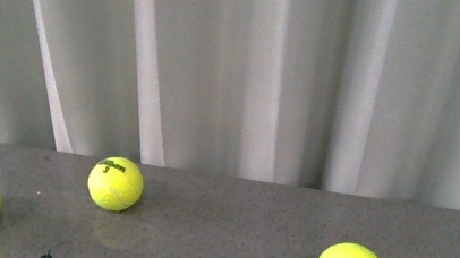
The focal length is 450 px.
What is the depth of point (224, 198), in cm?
62.8
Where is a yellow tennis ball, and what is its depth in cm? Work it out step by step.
Pixel: (116, 178)
Opposite edges: (87, 184), (143, 184)
Apparent size = 143 - 87 = 56 px
True size: about 7.0 cm
Distance = focal length * true size / apparent size = 450 * 7.0 / 56 = 56.2 cm
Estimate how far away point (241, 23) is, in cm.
58.0
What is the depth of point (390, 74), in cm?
54.1
